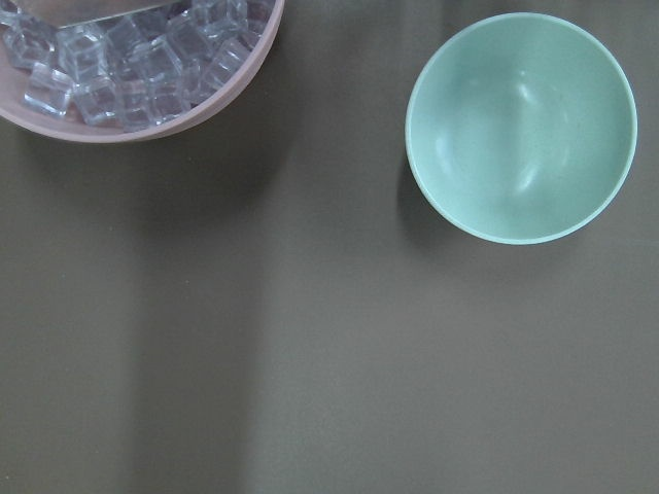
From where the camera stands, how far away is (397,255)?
33.9 cm

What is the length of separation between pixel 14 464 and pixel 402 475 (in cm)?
28.6

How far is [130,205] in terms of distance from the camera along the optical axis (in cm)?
34.1

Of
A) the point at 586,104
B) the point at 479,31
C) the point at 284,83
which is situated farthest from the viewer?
the point at 284,83

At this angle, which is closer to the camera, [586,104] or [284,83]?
[586,104]

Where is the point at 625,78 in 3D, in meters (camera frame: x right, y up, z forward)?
(0.174, 0.099, 0.280)

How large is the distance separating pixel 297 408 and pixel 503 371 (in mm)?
150

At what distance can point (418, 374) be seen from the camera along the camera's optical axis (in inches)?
13.48

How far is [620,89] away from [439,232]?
13.9cm

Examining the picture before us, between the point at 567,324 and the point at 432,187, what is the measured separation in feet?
0.48

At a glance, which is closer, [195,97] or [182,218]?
[195,97]

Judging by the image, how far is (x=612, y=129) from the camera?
29.2 centimetres

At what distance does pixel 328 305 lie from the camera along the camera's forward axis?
1.121 feet

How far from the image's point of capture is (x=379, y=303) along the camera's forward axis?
1.119 feet

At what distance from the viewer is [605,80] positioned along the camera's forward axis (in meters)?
0.29

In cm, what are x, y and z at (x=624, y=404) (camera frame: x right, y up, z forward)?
(21.1, -11.4, 34.0)

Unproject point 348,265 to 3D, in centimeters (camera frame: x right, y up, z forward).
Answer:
(1.3, -1.4, 34.0)

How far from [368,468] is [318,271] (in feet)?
0.49

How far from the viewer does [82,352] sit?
1.135ft

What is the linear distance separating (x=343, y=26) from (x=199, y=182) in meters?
0.15

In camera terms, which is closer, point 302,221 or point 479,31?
point 479,31

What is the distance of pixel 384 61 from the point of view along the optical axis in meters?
0.33

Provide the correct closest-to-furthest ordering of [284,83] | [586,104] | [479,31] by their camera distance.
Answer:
[479,31], [586,104], [284,83]
